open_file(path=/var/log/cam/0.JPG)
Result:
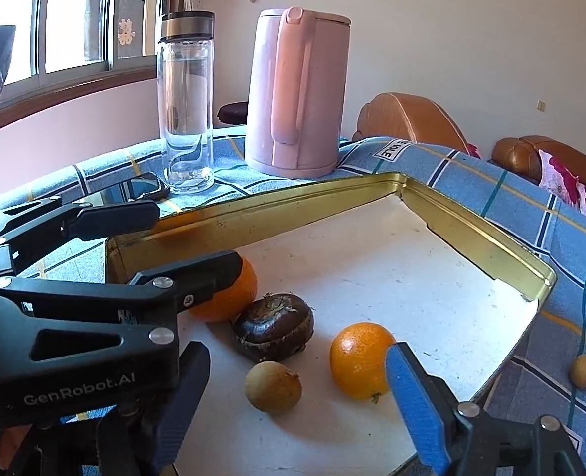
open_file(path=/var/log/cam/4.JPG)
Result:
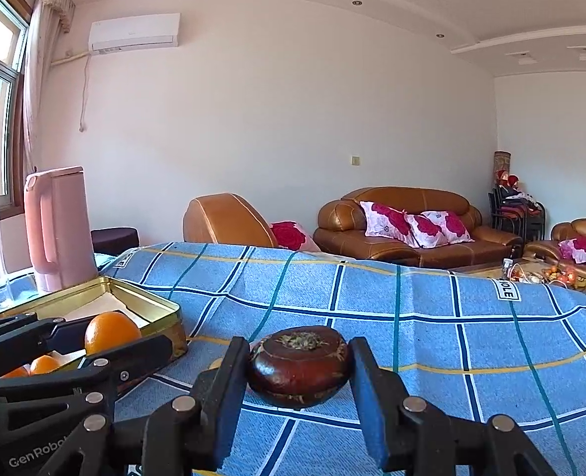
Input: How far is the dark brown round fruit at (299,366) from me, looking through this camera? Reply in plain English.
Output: Close to 9.4 cm.
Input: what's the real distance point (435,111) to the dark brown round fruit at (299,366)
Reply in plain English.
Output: About 382.8 cm.
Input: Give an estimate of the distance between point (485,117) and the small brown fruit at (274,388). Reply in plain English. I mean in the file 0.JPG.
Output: roughly 272.9 cm
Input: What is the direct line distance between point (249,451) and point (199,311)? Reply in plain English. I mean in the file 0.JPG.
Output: It comes to 8.1 cm.
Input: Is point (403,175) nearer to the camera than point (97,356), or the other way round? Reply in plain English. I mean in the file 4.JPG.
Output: I'd say point (97,356).
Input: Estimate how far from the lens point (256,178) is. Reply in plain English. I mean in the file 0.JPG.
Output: It's roughly 37.4 cm from the lens.
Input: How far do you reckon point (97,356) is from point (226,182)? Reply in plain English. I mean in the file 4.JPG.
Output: Best guess: 253.7 cm.
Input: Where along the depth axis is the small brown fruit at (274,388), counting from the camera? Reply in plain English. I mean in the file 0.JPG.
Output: Roughly 12.1 cm from the viewpoint.
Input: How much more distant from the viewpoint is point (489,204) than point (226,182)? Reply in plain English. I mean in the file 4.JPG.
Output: 99.4 cm.
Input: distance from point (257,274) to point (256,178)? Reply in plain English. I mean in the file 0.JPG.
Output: They're about 18.4 cm apart.
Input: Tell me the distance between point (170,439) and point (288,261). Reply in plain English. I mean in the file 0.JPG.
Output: approx 17.7 cm
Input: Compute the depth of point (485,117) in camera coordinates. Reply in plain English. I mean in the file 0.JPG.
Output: 204.2 cm.
